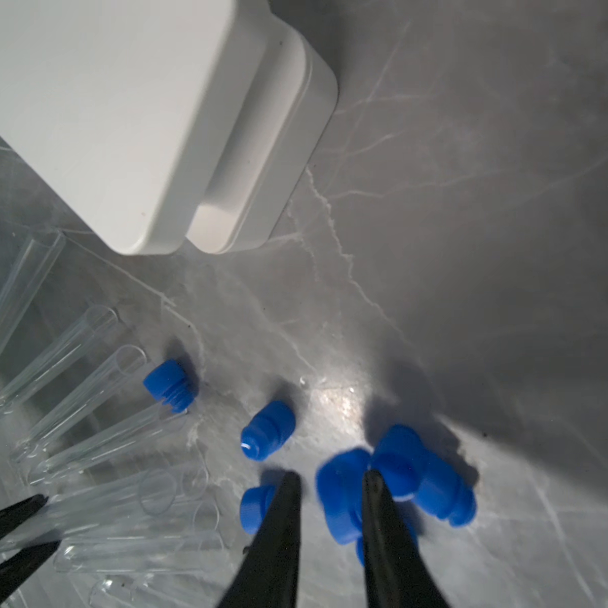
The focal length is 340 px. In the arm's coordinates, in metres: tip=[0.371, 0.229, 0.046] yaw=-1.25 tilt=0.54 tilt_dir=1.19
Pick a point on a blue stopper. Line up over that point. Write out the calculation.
Blue stopper: pixel (270, 429)
Going straight down, the gripper lands at: (323, 491)
Offset right in the image ≈ -0.031 m
Offset up in the image ≈ 0.000 m
Image right, in the arm's axes = (cos(yaw), sin(yaw)) = (cos(-1.25), sin(-1.25)) = (0.315, -0.949)
Image up, in the arm's axes = (-sin(yaw), cos(yaw)) = (0.949, 0.315)
Move = offset right × image right + offset up × image up = -0.031 × (0.315, -0.949) + 0.000 × (0.949, 0.315) = (-0.010, 0.029) m
New position = tip + move = (0.371, 0.229) + (-0.010, 0.029) = (0.361, 0.258) m
Distance to move = √((-0.010)² + 0.029²) = 0.031 m
Lined up before moving (within 0.02 m)? 0.031 ≥ 0.02, so no
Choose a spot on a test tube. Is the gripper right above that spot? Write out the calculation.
Test tube: pixel (98, 319)
Going straight down, the gripper lands at: (323, 491)
Offset right in the image ≈ -0.145 m
Offset up in the image ≈ 0.027 m
Image right, in the arm's axes = (cos(yaw), sin(yaw)) = (cos(-1.25), sin(-1.25)) = (0.315, -0.949)
Image up, in the arm's axes = (-sin(yaw), cos(yaw)) = (0.949, 0.315)
Move = offset right × image right + offset up × image up = -0.145 × (0.315, -0.949) + 0.027 × (0.949, 0.315) = (-0.020, 0.146) m
New position = tip + move = (0.371, 0.229) + (-0.020, 0.146) = (0.351, 0.375) m
Distance to move = √((-0.020)² + 0.146²) = 0.147 m
Lined up (within 0.02 m)? 0.147 ≥ 0.02, so no
